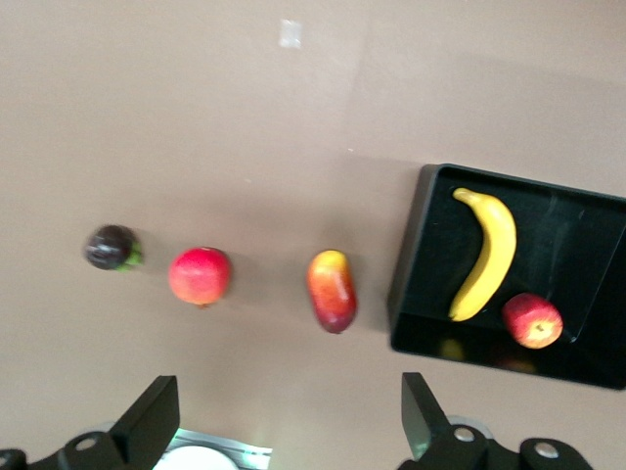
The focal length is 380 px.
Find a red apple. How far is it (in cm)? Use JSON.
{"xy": [533, 320], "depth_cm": 51.0}
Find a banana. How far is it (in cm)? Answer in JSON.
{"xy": [496, 220], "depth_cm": 49.2}
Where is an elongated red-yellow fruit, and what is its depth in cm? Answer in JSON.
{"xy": [329, 279], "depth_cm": 51.4}
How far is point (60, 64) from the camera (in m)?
0.484
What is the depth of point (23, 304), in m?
0.589
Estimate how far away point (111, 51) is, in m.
0.478
